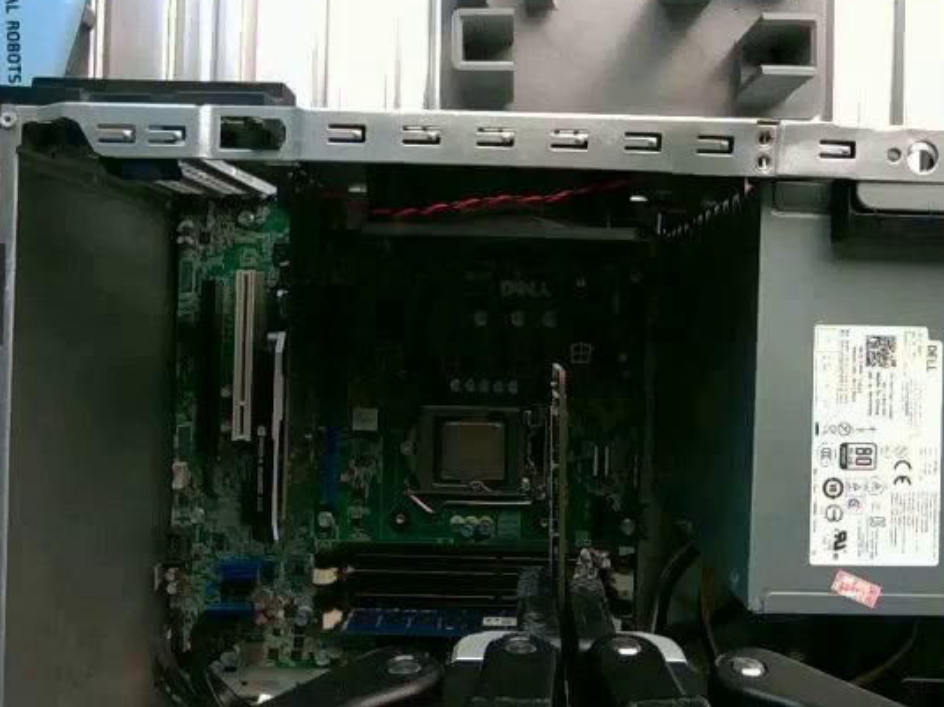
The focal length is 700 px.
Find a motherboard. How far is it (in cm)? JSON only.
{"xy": [366, 491], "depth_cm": 36.3}
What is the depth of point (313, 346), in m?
0.332
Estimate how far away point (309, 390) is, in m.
0.327
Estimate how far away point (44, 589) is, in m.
0.241
